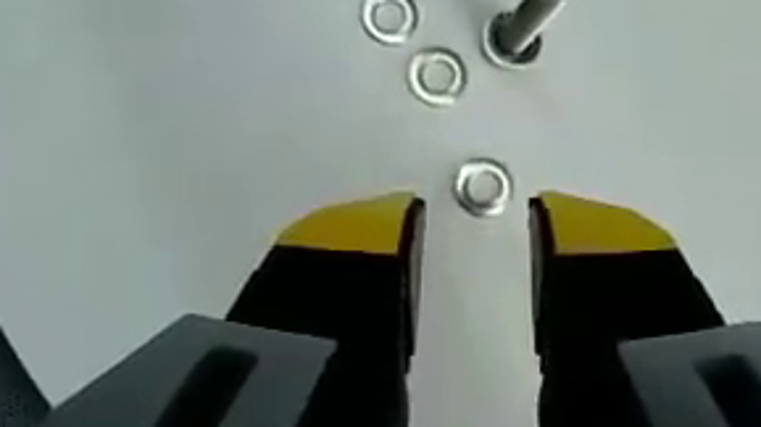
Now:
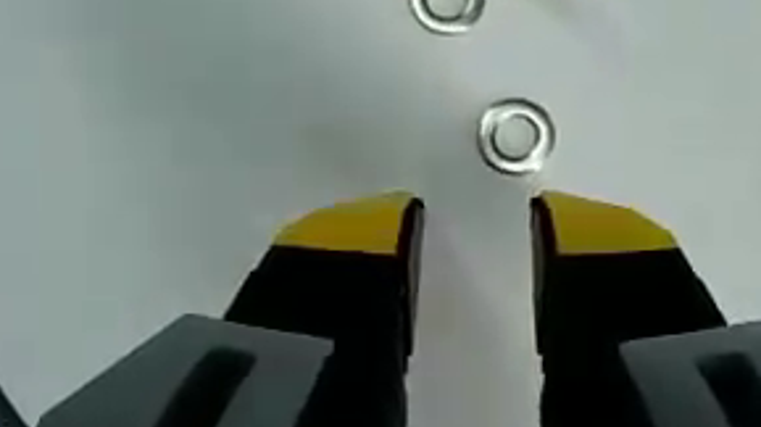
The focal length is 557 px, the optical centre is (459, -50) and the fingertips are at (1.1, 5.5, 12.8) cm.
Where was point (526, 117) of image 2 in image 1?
[493, 173]
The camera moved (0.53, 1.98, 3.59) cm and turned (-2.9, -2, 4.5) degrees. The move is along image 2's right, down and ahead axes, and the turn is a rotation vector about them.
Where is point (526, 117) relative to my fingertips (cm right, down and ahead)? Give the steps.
Match in image 1: (493, 173)
Lens distortion: too large to triangulate
Depth by eye ≈ 13.6 cm
Right of the camera = (x - centre x) × depth / focal length = (526 - 459) × 13.6 / 557 = 1.6 cm
Down from the camera = (y - centre y) × depth / focal length = (117 - (-50)) × 13.6 / 557 = 4.1 cm
From the fingertips = (right, down, depth) - fingertips = (1.6, 4.1, 13.6) - (1.1, 5.5, 12.8) = (0.5, -1.4, 0.8) cm
Would the fingertips close on that exact spot? maybe
